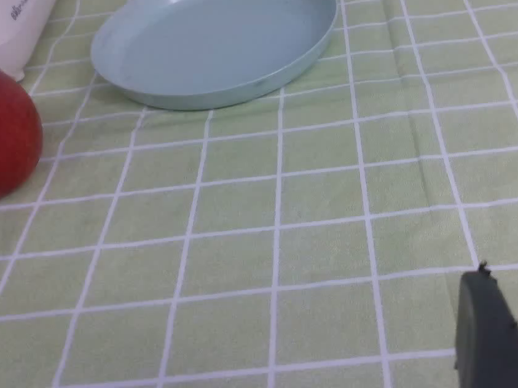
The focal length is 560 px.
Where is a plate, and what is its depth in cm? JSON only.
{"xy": [219, 35], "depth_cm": 44.4}
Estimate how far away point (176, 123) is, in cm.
37.3
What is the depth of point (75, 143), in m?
0.37
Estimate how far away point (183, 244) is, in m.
0.29
